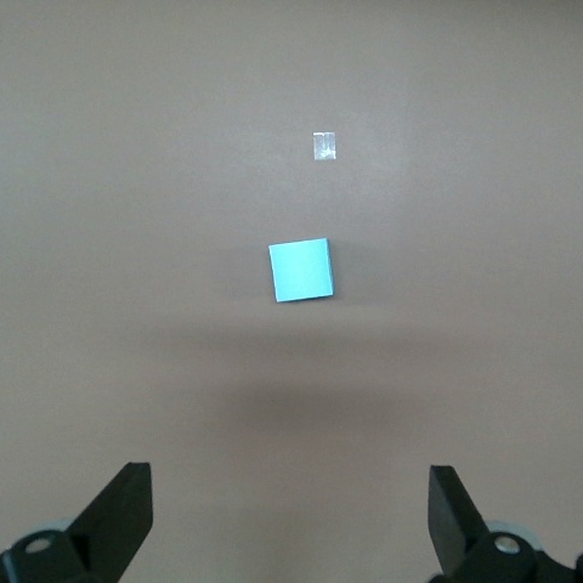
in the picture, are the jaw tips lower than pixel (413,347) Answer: Yes.
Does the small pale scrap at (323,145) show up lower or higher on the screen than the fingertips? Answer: The small pale scrap at (323,145) is higher in the image.
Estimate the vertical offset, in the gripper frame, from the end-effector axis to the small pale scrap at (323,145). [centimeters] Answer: It's 19.8 cm up in the gripper's frame.
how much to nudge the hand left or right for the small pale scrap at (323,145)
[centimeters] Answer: Estimate: 1.1 cm right.
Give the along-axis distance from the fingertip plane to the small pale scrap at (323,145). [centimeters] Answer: It's 37.7 cm.
